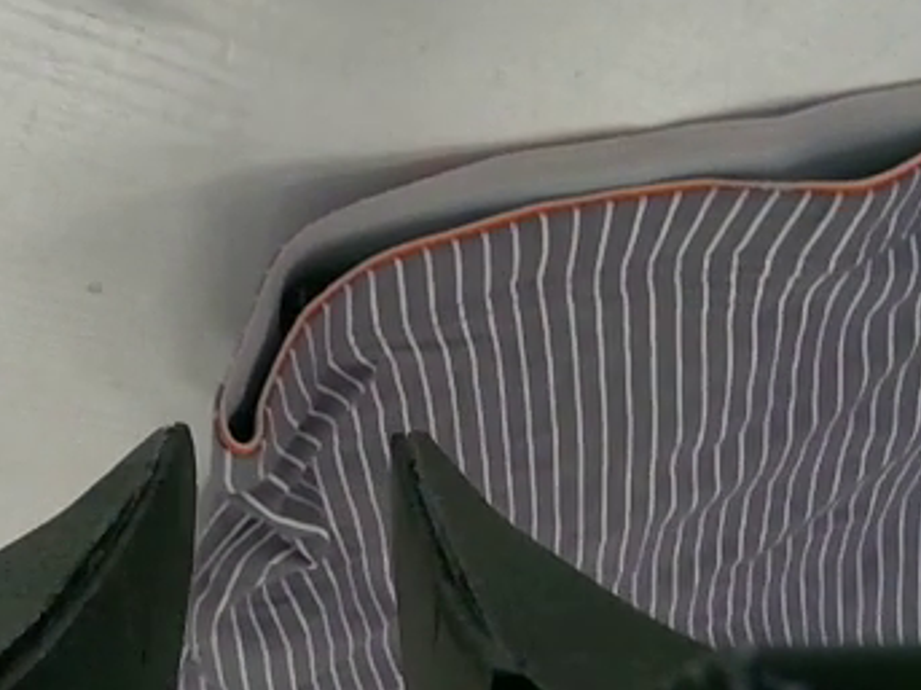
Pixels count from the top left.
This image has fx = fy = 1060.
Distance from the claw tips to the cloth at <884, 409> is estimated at 0.22 metres.
